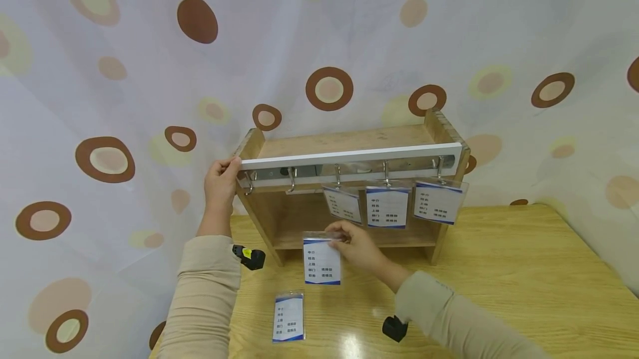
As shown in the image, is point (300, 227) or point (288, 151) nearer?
point (288, 151)

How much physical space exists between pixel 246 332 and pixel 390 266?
1.280ft

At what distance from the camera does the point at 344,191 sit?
1.323 ft

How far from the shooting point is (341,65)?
1.625 ft

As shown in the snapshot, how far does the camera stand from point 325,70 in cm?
50.6

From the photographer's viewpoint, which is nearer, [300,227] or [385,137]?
[385,137]

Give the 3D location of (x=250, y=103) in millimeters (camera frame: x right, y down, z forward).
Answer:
(-144, -194, 559)

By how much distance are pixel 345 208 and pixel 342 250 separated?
0.08 metres

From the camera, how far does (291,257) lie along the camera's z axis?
2.227 ft

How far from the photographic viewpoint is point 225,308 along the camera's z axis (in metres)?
0.30

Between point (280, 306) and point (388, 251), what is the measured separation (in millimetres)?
307

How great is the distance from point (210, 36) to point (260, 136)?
0.743 ft

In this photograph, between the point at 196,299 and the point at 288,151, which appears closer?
the point at 196,299

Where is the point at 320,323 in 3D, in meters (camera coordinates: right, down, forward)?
(0.014, 0.344, 0.534)

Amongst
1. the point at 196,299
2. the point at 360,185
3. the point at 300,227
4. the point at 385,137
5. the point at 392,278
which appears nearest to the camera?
the point at 196,299

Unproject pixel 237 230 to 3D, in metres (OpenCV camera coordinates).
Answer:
(-0.248, 0.179, 0.803)

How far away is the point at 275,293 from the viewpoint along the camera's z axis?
61.0cm

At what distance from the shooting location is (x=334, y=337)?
507mm

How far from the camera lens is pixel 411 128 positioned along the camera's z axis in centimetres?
53.1

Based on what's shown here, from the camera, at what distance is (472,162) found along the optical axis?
0.60 meters

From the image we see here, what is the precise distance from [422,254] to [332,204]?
32.9 centimetres

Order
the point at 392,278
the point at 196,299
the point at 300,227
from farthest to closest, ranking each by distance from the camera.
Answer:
1. the point at 300,227
2. the point at 392,278
3. the point at 196,299

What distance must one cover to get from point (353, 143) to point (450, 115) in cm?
22.3
